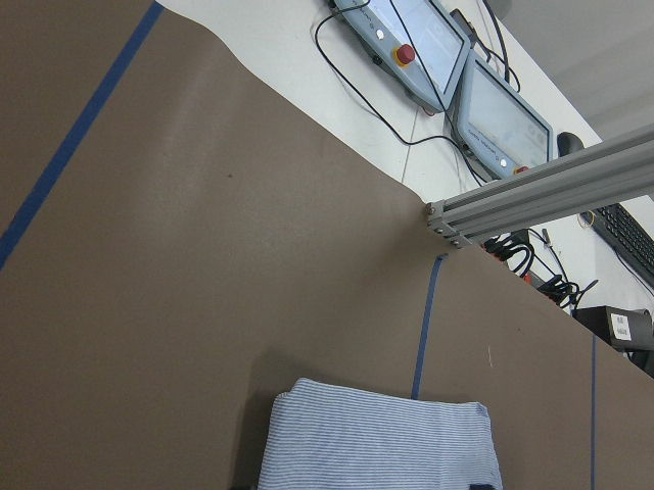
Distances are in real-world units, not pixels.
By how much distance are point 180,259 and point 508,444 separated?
0.47 metres

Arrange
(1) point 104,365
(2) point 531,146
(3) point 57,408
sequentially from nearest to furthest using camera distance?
(3) point 57,408 < (1) point 104,365 < (2) point 531,146

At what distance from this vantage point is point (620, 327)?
96.5 centimetres

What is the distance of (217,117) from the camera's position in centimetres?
43.7

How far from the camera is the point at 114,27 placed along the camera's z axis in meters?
0.40

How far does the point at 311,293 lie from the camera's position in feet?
1.51

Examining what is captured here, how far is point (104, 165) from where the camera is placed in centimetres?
36.5

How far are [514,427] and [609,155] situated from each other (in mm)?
361

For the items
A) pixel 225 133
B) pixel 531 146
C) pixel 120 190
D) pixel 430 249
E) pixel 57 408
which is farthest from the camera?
pixel 531 146

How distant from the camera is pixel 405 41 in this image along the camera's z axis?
2.558 feet

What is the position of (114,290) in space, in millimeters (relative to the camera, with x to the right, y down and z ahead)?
(-156, 31, 350)

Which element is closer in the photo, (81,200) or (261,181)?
(81,200)

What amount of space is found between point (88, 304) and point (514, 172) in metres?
0.80

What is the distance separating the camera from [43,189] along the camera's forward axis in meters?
0.34

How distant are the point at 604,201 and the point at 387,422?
12.13 inches

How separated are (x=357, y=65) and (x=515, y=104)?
418mm

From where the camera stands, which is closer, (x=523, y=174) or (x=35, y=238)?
(x=35, y=238)

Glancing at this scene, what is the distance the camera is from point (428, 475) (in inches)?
19.52

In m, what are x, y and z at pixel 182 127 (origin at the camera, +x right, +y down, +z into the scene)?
(-0.126, -0.105, 0.414)

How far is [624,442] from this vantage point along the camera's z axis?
790mm

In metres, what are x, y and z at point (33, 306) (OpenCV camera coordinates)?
(-0.196, 0.039, 0.315)

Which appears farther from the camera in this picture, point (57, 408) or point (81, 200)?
point (81, 200)

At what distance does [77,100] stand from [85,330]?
17.5 centimetres
